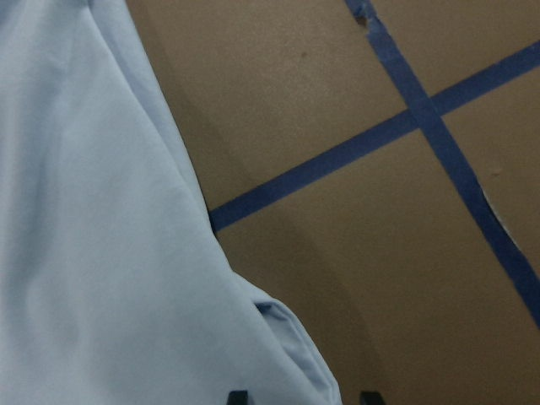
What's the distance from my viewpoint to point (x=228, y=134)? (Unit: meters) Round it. ~0.19 meters
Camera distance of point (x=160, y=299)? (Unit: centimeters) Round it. ~17 centimeters
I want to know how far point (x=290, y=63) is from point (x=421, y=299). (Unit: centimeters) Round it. ~12 centimeters
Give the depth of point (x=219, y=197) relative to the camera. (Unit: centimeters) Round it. ~18 centimeters
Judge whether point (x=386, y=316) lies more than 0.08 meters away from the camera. yes
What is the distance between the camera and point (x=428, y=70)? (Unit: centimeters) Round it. ~17 centimeters
